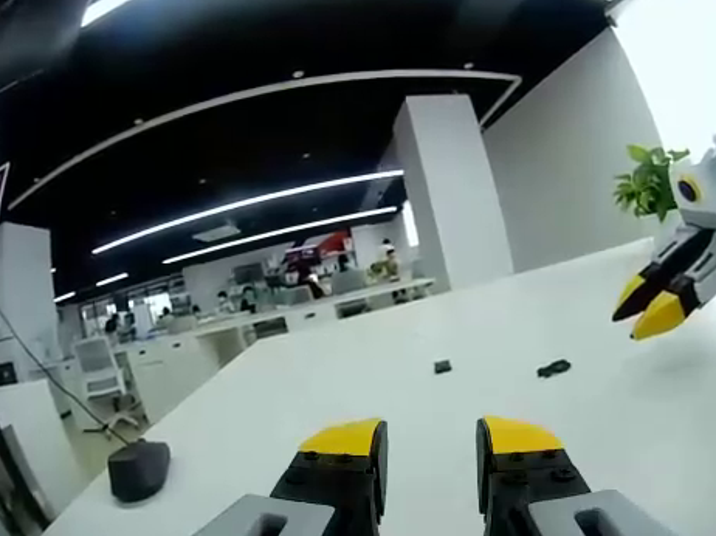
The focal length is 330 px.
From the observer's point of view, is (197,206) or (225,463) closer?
(225,463)

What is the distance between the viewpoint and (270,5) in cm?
171.5

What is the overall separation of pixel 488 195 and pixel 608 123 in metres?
1.453

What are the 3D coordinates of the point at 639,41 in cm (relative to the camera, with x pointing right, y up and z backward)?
(197.8, 176.8, -130.4)

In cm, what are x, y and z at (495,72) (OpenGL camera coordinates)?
(128.2, 199.5, -265.9)

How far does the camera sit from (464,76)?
271.8 cm

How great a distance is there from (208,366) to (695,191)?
2759mm

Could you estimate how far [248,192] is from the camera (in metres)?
4.631

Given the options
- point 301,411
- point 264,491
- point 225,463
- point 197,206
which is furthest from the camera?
point 197,206

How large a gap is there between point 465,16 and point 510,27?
426 mm

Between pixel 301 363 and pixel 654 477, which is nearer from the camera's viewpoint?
pixel 654 477

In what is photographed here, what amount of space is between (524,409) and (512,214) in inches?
153.13

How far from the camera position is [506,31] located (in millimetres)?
2044

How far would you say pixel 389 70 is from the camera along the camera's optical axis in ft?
8.691

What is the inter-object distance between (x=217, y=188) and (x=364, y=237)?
2.390 metres

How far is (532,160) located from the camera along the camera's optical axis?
3.049 metres

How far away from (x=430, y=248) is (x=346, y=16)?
7.688 ft

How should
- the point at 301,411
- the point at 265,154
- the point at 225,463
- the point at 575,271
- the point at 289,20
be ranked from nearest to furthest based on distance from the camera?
the point at 225,463
the point at 301,411
the point at 575,271
the point at 289,20
the point at 265,154

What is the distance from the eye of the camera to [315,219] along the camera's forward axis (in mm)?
5217

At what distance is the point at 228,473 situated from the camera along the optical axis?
225mm

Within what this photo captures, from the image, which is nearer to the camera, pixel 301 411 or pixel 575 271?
pixel 301 411

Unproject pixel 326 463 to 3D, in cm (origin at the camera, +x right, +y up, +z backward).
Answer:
(-1.1, -5.5, -8.1)

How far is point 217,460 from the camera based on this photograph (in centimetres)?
25.0
